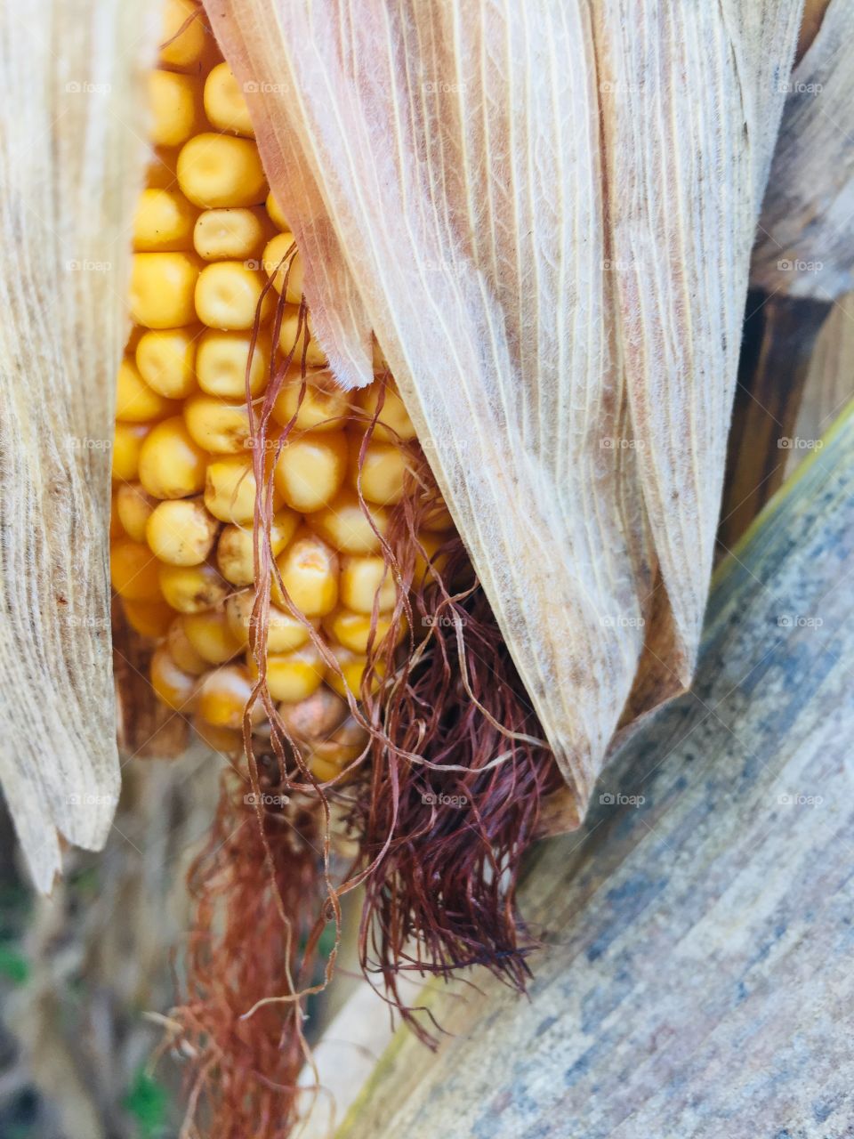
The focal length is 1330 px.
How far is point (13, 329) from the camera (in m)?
0.129
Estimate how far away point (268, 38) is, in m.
0.120
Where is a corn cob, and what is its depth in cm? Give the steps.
Pixel: (213, 439)
Opposite edges: (179, 0), (316, 775)
Size in pixels = √((316 - 179)² + (775 - 0)²) = 787 px
Actual size ≈ 8.2 cm
Distance = focal length × actual size / size in pixels = 1330 × 8.2 / 787 = 13.9 cm
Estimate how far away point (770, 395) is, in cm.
16.1
